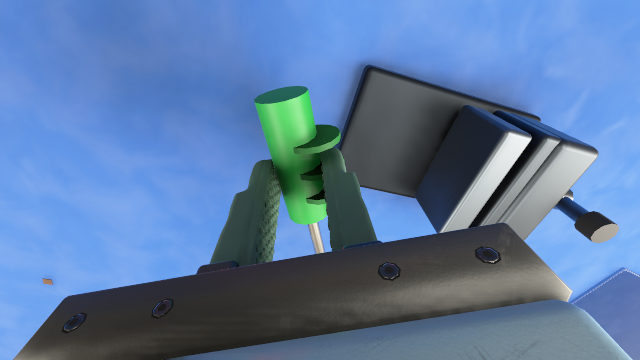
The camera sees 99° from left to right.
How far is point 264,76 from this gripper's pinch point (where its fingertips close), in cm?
8.0

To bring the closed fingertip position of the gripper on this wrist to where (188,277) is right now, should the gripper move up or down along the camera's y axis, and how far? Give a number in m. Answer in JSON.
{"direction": "down", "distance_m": 0.030}

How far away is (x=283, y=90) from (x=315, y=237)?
9.0cm

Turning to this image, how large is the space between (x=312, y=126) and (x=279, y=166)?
0.085 feet

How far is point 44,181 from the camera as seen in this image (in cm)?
22.2

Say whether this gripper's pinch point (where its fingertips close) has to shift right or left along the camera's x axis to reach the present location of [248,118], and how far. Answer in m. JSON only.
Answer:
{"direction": "left", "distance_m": 0.042}

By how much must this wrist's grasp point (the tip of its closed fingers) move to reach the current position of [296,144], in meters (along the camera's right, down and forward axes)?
(0.000, -0.011, -0.024)

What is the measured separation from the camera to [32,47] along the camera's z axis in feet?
0.566

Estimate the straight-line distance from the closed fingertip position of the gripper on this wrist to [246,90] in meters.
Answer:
0.081

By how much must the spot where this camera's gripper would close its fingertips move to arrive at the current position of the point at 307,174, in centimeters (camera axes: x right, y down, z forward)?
(0.5, 0.3, -1.7)

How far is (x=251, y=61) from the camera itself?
0.184 meters

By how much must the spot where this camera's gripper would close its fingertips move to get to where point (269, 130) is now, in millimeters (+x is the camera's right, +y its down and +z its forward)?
(-12, -17, -26)

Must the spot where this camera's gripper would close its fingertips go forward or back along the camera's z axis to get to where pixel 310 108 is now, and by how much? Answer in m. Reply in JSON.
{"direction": "back", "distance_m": 0.023}

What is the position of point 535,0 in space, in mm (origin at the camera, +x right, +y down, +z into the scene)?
(137, -114, 174)

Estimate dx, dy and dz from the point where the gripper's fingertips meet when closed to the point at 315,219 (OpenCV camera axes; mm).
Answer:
(9, 28, 1)

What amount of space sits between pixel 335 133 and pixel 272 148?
3.2cm

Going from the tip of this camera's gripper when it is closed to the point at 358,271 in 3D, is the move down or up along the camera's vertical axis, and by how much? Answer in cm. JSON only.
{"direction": "down", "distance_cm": 2.6}

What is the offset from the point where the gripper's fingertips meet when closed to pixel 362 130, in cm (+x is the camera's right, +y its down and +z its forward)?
(4.2, -3.0, 4.5)

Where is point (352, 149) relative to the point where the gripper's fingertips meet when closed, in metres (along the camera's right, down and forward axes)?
(0.035, -0.017, 0.053)

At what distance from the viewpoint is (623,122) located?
0.222 meters
